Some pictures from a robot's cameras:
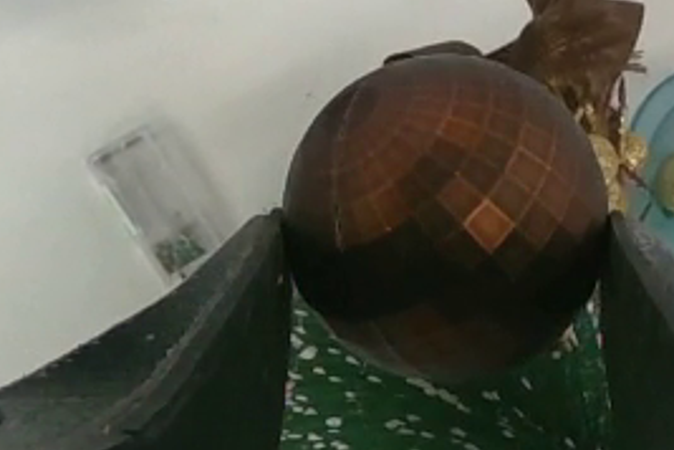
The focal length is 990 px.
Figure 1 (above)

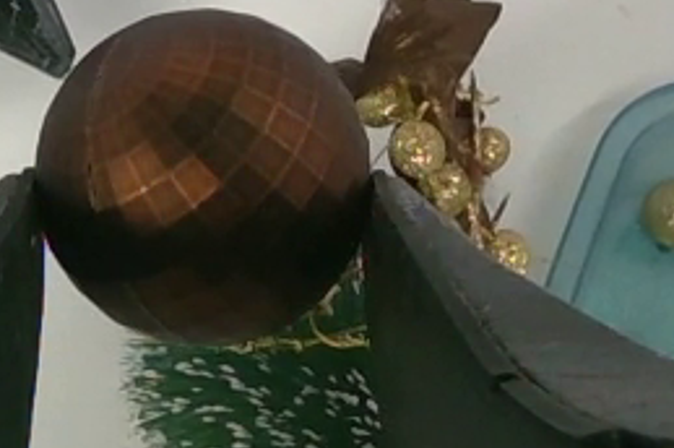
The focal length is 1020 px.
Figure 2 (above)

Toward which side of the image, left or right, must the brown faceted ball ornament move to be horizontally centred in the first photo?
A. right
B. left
B. left
